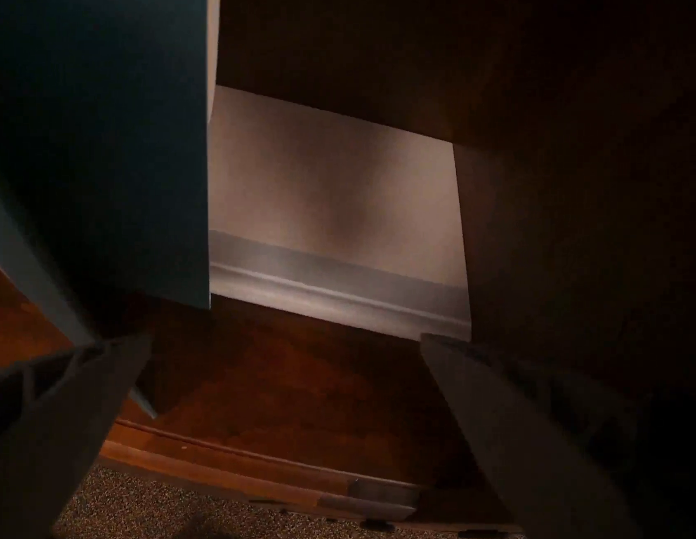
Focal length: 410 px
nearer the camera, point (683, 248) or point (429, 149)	point (683, 248)
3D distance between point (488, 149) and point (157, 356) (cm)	27
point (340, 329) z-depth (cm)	27
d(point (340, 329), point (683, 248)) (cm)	19
